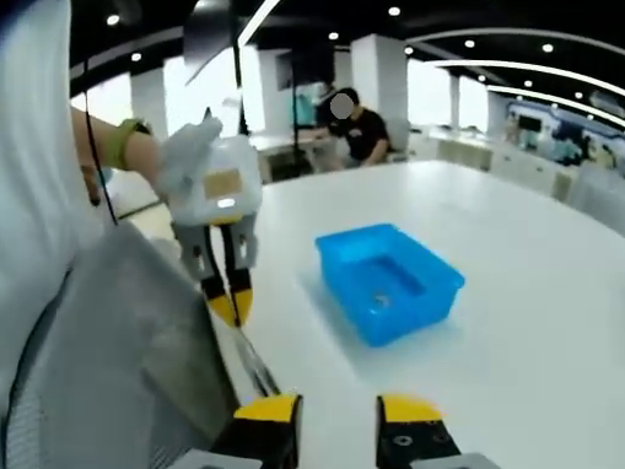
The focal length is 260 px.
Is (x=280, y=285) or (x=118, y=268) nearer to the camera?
(x=118, y=268)

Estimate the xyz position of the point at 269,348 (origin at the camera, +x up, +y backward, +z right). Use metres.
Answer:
(-0.121, -0.258, -0.048)

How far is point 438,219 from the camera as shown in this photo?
1.713 ft

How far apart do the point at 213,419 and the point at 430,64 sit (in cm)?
586.2

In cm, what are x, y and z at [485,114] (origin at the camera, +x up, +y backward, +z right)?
(307.5, -476.6, 402.1)

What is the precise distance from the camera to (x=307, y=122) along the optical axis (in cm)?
196.1

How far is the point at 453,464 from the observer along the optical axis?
40 millimetres

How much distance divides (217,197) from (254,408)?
0.132 m

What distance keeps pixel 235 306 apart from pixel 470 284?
31.4cm

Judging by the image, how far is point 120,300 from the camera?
0.216 meters

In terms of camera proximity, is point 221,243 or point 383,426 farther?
point 221,243

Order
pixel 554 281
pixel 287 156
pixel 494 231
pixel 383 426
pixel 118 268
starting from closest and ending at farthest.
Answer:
pixel 383 426 → pixel 118 268 → pixel 554 281 → pixel 494 231 → pixel 287 156

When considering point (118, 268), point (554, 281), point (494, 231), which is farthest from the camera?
point (494, 231)

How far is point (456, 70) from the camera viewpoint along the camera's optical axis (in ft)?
13.897

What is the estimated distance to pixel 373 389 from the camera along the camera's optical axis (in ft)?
0.653

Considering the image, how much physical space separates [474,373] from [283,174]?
2.658 metres

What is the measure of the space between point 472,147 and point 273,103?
9.931 feet

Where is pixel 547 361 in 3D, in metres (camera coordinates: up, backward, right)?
(-0.133, -0.173, 0.261)

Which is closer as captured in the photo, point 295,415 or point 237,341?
point 295,415

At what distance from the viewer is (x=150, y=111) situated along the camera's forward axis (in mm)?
3163

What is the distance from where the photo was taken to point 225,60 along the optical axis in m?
3.304

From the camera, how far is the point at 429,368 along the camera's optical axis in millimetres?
209

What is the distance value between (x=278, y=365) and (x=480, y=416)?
0.204 metres
